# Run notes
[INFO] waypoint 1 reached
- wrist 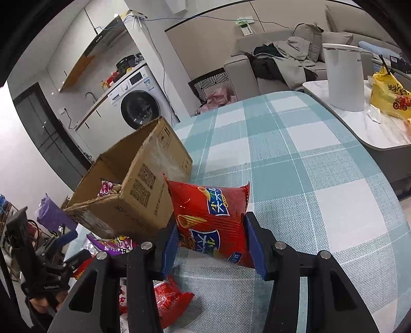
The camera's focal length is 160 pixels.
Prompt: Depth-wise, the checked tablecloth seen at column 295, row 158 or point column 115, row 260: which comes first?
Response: Point column 115, row 260 is in front.

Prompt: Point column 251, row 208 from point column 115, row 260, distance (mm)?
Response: Roughly 163 mm.

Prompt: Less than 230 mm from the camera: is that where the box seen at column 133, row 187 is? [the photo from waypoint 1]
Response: yep

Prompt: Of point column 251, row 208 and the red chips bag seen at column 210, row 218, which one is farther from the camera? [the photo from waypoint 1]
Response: Point column 251, row 208, I'd say.

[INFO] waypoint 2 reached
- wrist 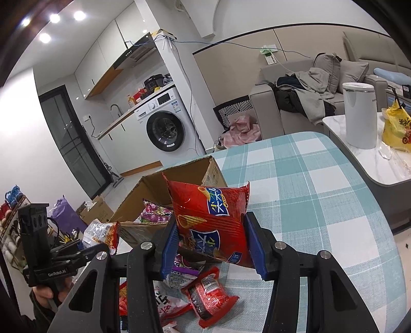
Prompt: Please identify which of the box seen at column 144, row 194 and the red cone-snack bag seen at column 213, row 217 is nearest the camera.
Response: Going with the red cone-snack bag.

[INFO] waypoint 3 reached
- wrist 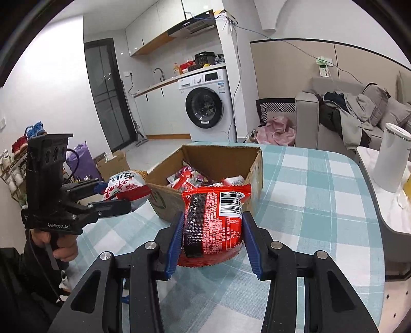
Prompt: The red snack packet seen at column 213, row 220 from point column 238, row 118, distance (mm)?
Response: That's roughly 2035 mm.

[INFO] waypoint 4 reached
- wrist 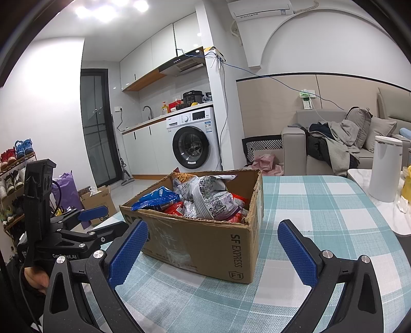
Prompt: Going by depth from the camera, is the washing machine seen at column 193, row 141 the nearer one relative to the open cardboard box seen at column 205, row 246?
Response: nope

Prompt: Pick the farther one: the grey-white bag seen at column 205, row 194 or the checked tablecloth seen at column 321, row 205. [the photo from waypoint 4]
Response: Farther: the checked tablecloth

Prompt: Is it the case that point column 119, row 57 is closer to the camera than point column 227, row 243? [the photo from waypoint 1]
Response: nope

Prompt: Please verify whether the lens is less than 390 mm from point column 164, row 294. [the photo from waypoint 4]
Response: yep

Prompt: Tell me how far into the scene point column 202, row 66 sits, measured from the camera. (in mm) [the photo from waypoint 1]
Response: I'd estimate 2090 mm.

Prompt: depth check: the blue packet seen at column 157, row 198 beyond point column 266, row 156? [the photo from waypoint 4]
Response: nope

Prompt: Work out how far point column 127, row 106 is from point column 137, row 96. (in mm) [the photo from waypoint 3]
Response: 277 mm or so.

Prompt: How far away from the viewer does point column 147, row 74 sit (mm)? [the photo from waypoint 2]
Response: About 2307 mm.

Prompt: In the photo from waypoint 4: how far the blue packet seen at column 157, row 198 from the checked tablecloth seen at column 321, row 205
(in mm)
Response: Approximately 367 mm.

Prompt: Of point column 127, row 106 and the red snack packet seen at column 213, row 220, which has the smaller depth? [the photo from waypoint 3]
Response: The red snack packet seen at column 213, row 220 is closest.

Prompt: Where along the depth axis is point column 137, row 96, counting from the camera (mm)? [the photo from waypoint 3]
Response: 2705 mm.

